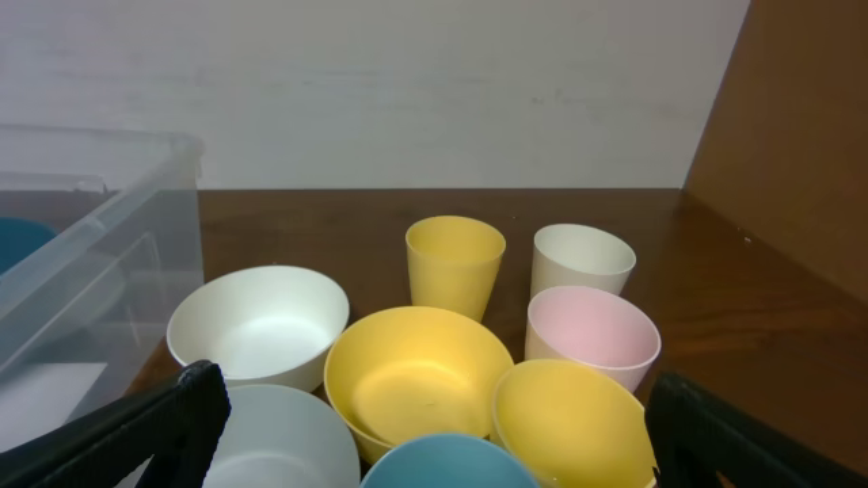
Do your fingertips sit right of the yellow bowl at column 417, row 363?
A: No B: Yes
B
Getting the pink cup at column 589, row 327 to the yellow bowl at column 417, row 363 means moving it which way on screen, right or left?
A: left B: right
A
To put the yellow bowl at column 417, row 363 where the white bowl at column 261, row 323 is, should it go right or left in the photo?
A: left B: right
A
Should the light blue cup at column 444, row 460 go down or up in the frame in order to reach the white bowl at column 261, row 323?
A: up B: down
A
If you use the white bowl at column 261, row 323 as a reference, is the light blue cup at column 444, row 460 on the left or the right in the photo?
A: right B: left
A
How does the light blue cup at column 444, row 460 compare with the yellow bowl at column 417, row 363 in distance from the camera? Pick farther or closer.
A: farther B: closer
B
